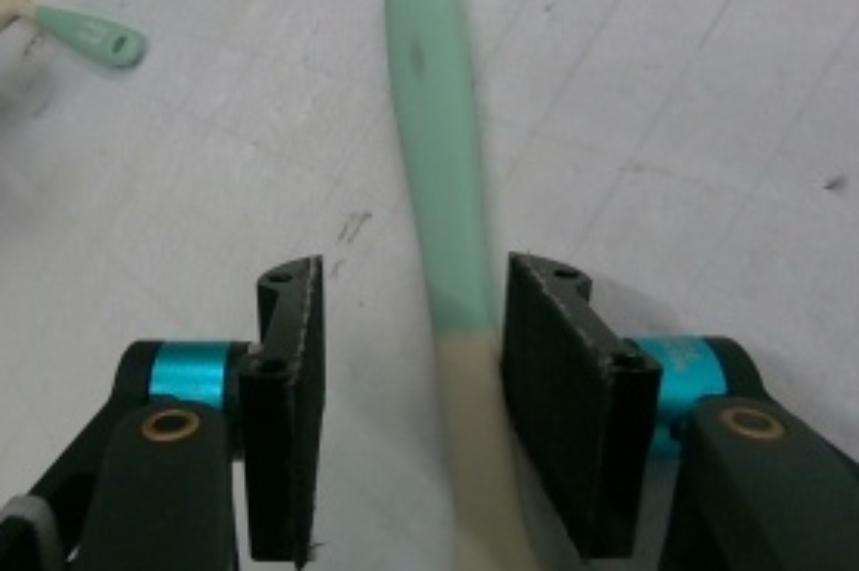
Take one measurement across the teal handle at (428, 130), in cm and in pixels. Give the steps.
True size ≈ 1.6 cm
Edge pixels: (400, 134), (477, 124)
Apparent size = √((477 − 400)² + (134 − 124)²) = 78 px
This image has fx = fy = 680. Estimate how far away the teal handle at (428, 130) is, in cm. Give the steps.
Depth = focal length × true size ÷ apparent size = 680 × 1.6 ÷ 78 = 13.9 cm
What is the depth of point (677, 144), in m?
0.108
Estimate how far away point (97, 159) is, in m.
0.224
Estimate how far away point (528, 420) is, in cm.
9.1
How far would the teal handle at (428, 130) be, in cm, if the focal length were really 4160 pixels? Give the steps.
Depth = focal length × true size ÷ apparent size = 4160 × 1.6 ÷ 78 = 85.3 cm
